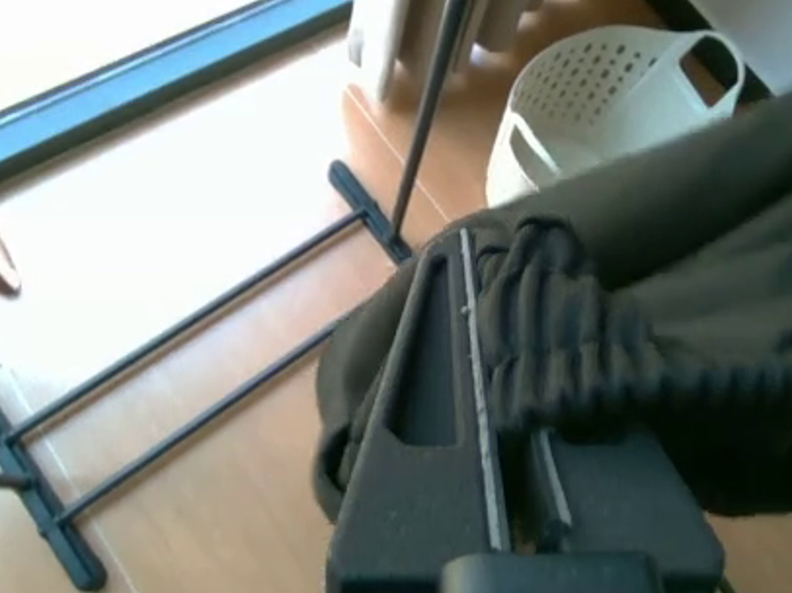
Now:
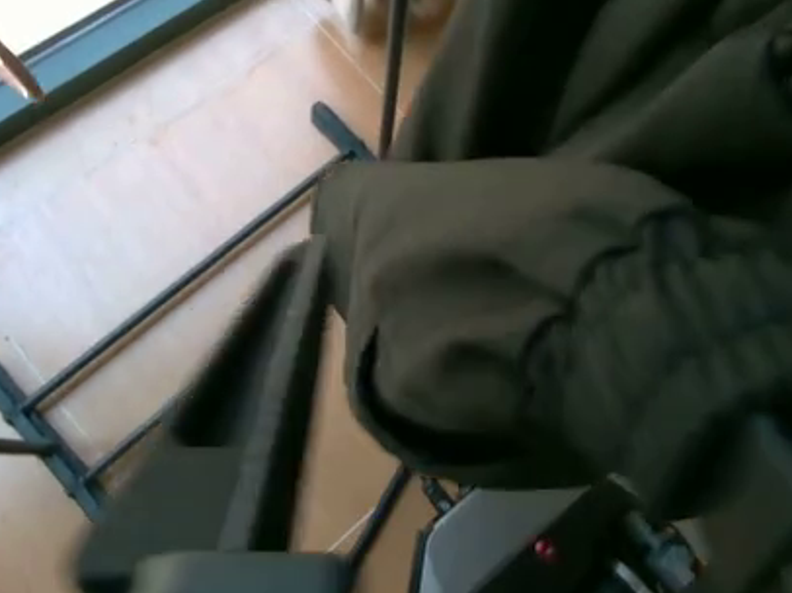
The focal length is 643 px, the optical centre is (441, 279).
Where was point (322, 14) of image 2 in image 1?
[352, 80]
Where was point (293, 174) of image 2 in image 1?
[308, 226]
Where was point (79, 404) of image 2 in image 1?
[63, 440]
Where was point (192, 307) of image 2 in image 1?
[191, 351]
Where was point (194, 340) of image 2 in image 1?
[189, 384]
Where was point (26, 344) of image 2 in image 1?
[20, 372]
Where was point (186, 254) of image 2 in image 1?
[191, 297]
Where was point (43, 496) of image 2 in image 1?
[15, 533]
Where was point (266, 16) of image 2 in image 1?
[295, 73]
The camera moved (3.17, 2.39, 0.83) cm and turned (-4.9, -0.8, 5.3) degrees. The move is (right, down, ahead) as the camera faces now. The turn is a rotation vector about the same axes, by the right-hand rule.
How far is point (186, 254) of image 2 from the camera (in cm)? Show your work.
In image 1: (191, 297)
Lens distortion: small
With the camera's turn undone = (191, 297) rotated by (4.9, 0.8, -5.3) degrees = (202, 265)
Disparity in x = 202 − 186 = 16 px
Pixels from centre = 202 − 441 = -239 px
Depth = (focal length × move right − pixels from centre × move ahead) ÷ disparity = (643 × 3.17 − (-239) × 0.83) ÷ 16 = (2038.31 − (-198.37)) ÷ 16 = 2236.68 ÷ 16 = 139.8 cm
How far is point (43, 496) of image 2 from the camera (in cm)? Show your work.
In image 1: (15, 533)
Lens distortion: too large to triangulate
Depth ≈ 120.9 cm
